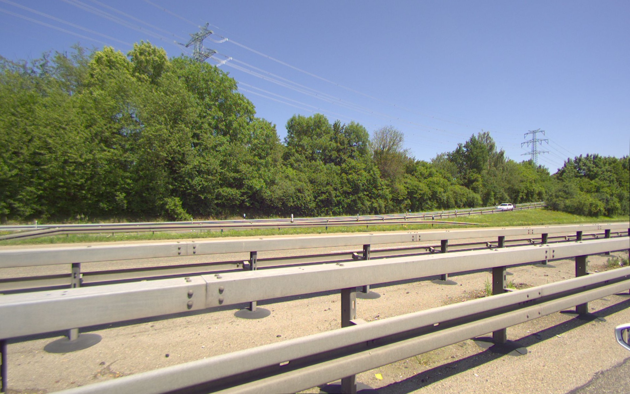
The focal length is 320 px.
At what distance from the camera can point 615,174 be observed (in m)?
70.6

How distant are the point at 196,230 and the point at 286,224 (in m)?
6.01

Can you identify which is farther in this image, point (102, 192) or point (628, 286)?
point (102, 192)

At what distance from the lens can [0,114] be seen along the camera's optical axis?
2390 cm

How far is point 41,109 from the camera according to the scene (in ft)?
95.0

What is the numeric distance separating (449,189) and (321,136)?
3097 cm

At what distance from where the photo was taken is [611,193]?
6571 centimetres

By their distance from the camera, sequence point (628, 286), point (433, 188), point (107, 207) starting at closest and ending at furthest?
point (628, 286) < point (107, 207) < point (433, 188)

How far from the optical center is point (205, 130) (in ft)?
113

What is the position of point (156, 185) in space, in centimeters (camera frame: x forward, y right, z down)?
(3017, -1506, -126)

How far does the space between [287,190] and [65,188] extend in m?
21.4

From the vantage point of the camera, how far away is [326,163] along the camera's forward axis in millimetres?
46639

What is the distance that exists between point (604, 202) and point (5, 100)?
89.5m

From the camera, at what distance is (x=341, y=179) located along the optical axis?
46.0 m

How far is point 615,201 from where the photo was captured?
66.3 m

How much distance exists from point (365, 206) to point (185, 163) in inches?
1083

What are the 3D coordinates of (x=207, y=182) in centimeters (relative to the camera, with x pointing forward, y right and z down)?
(3375, -1143, -171)

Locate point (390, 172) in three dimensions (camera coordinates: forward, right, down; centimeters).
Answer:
(5510, 1255, -445)

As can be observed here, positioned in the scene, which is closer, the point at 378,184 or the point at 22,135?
the point at 22,135

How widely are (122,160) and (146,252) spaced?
960 inches

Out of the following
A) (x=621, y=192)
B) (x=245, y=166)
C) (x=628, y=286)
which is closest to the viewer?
(x=628, y=286)

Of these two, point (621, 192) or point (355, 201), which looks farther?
point (621, 192)

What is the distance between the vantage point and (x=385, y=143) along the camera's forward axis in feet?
173
